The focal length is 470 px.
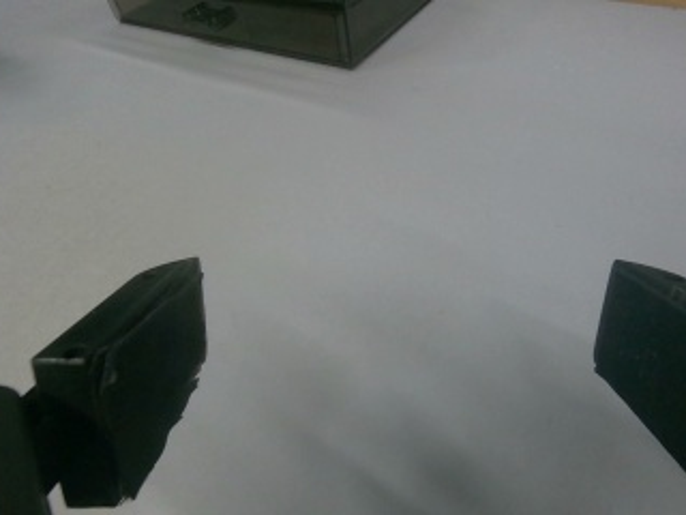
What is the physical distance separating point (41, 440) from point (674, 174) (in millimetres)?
231

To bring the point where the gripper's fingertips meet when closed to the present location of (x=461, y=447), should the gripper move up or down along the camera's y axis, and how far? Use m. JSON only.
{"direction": "down", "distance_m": 0.049}

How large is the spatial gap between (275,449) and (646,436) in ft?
0.352

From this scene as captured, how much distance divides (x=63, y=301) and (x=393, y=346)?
136mm

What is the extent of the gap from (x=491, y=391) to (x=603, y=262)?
6.9 cm

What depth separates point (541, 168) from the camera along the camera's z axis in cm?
20.7

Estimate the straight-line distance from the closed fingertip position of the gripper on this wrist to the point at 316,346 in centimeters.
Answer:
6.0

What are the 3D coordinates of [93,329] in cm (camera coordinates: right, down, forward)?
(-3.4, 1.0, 6.4)

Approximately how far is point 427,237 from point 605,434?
92 mm

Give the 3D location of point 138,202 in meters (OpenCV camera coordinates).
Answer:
(-0.099, -0.027, 0.227)

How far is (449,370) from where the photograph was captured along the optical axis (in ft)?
0.493

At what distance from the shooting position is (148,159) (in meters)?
0.249

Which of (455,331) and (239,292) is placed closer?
(455,331)

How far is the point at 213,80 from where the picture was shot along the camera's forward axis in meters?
0.298

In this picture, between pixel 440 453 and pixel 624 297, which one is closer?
pixel 624 297

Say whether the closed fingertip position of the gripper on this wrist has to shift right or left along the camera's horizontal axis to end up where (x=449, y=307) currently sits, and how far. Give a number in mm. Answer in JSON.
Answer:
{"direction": "right", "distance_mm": 27}

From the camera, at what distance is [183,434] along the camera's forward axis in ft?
0.486

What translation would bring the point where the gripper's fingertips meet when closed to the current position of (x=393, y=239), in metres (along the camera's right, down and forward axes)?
(0.009, -0.014, 0.078)

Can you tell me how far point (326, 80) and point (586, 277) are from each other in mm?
188

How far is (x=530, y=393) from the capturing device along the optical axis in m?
0.142

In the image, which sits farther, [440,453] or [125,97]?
[125,97]

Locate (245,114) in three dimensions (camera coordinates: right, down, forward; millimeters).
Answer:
(-56, -81, 267)

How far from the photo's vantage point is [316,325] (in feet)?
0.552

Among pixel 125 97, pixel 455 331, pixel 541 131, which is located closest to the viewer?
pixel 455 331

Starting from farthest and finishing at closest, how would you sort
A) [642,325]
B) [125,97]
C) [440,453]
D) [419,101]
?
[125,97] > [419,101] > [440,453] > [642,325]

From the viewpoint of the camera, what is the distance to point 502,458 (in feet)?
0.430

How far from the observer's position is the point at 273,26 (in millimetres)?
293
